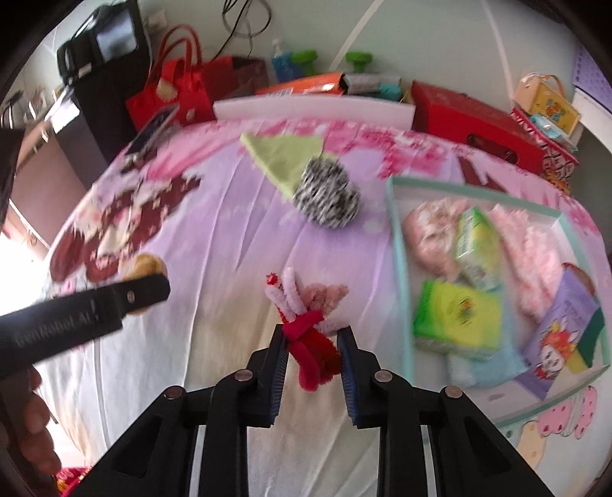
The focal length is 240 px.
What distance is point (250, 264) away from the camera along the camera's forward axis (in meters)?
0.199

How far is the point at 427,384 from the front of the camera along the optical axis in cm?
13.8

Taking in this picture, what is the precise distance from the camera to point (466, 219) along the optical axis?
0.175m

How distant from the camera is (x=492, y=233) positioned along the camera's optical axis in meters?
0.166

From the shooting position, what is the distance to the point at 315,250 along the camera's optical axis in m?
0.203

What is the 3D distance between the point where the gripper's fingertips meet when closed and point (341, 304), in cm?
5.3

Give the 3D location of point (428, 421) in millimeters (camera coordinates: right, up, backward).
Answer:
(41, -53, -62)

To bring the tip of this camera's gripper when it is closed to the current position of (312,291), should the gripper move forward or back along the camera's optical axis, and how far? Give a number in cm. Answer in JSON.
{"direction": "back", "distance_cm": 1.9}

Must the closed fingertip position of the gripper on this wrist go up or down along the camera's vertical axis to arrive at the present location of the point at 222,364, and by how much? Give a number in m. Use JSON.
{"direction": "down", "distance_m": 0.033}

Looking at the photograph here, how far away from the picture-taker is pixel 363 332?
0.536 ft

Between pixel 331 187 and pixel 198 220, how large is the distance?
148mm

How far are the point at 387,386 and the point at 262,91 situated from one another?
59.1cm

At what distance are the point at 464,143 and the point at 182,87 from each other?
0.645 metres

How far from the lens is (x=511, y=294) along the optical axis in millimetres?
163

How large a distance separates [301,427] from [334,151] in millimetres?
312

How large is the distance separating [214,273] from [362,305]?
5.00 inches

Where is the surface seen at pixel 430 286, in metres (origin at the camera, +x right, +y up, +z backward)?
(0.087, -0.012, -0.153)

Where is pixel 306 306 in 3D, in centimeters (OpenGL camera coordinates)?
(-0.2, -1.7, -11.0)

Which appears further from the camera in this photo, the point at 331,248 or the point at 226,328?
the point at 331,248

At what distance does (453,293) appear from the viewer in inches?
5.63

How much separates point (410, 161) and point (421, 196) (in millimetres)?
85

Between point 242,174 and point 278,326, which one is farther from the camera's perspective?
point 242,174

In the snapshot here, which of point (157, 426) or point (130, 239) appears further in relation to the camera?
point (130, 239)

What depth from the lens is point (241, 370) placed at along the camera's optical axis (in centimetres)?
7.9

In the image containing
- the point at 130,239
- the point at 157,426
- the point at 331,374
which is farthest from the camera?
the point at 130,239

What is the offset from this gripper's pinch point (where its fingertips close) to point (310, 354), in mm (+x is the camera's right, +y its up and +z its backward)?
(-1, -1, 30)

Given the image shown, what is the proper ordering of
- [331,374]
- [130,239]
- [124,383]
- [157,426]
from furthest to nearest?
[130,239]
[124,383]
[331,374]
[157,426]
